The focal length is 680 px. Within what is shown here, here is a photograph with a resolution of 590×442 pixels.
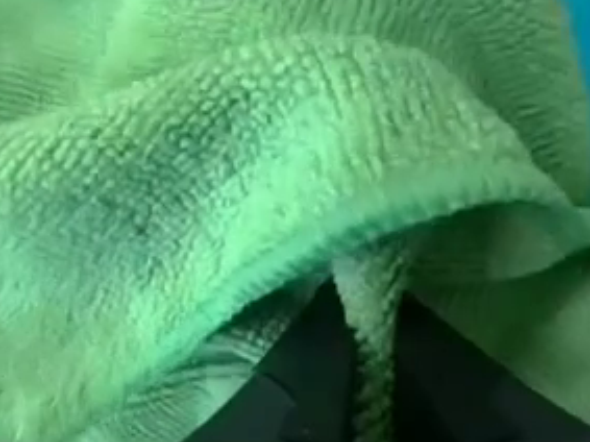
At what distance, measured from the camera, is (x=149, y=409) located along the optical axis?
0.11m

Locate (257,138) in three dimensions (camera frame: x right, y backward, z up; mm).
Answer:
(-5, -98, 12)

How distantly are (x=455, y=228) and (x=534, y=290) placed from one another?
0.03 meters

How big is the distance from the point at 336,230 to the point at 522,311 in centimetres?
4.8

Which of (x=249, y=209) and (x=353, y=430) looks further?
(x=249, y=209)

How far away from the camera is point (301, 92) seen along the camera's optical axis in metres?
0.10

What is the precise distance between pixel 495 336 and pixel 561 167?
0.03m

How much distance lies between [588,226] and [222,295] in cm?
5.9

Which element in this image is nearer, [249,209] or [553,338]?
[249,209]

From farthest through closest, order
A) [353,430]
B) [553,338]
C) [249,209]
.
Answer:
[553,338], [249,209], [353,430]

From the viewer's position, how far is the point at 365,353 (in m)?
0.09

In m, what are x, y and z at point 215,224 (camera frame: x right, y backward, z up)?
(-0.012, -0.101, 0.000)

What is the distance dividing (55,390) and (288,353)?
0.174 ft

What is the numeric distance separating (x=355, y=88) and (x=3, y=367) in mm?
75

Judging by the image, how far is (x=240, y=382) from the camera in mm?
100

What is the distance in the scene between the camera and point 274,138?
9.7 cm

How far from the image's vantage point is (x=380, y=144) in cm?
9.0

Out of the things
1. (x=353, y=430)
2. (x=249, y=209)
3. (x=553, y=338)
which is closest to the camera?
(x=353, y=430)

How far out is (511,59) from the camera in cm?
11.2

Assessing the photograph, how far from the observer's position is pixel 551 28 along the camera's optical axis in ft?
0.37

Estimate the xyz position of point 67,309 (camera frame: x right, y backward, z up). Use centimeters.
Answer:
(-3.7, -11.0, -1.4)

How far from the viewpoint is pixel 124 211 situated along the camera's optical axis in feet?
0.34

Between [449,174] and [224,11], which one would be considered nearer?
[449,174]
